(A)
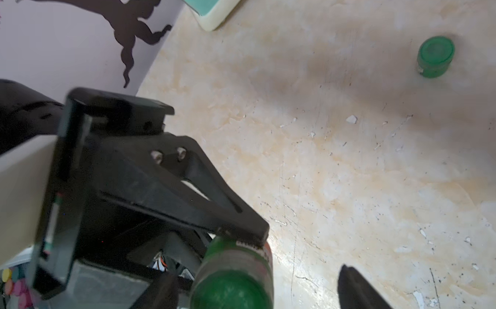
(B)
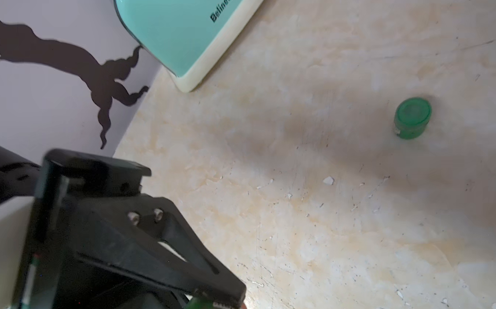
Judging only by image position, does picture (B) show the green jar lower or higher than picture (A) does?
lower

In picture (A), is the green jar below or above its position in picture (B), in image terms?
above

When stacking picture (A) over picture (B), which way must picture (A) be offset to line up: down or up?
down

